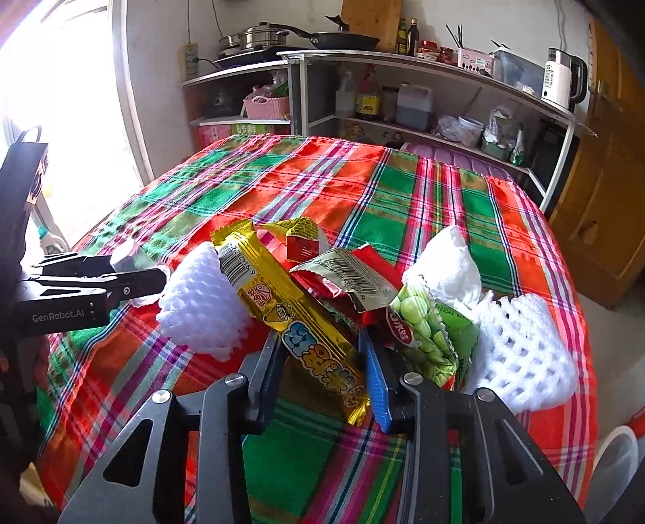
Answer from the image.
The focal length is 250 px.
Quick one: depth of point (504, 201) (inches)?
10.6 inches.
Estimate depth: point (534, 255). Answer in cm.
19.3 centimetres.
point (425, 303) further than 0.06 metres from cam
Yes.
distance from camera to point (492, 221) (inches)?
9.3 inches.
